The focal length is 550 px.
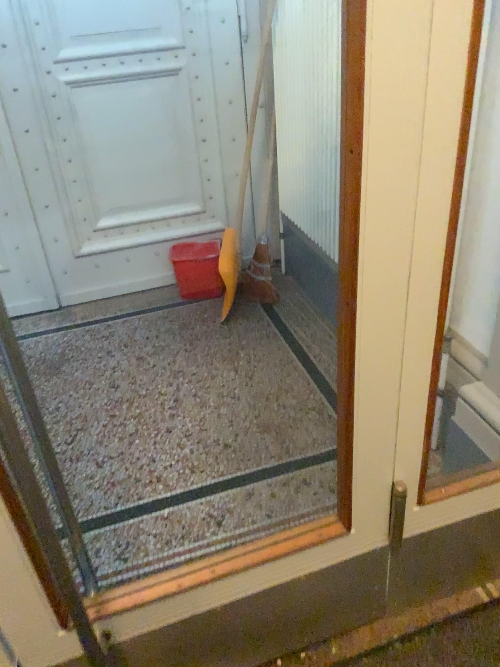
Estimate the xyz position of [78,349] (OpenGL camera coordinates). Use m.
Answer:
(-0.86, -0.12, -2.80)

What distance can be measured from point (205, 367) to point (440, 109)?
6.27ft

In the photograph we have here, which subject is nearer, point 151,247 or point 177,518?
point 177,518

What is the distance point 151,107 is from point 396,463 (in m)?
2.36

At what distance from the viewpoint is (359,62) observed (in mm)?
754

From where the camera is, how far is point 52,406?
2.38 metres

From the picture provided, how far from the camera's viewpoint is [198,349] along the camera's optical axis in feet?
8.95

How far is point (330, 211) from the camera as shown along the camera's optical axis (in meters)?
2.54

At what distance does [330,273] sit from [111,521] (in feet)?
4.86

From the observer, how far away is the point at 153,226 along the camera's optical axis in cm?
310

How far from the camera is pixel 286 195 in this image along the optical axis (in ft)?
9.50

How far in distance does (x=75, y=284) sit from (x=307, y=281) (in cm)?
126

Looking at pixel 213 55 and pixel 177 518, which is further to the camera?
pixel 213 55

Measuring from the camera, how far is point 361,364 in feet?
3.27

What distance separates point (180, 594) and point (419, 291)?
79 centimetres

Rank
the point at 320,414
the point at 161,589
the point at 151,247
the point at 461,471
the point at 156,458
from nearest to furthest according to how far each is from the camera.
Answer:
1. the point at 161,589
2. the point at 461,471
3. the point at 156,458
4. the point at 320,414
5. the point at 151,247

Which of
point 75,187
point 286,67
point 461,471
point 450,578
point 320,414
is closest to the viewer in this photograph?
point 450,578

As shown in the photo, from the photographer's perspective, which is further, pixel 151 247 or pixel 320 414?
pixel 151 247

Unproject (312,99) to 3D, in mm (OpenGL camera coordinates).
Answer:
(274, 978, -2383)

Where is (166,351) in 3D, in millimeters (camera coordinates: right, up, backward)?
(-405, -125, -2727)

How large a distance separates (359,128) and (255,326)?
2.13 m

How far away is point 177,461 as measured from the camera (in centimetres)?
207

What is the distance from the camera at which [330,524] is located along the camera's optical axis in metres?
1.26
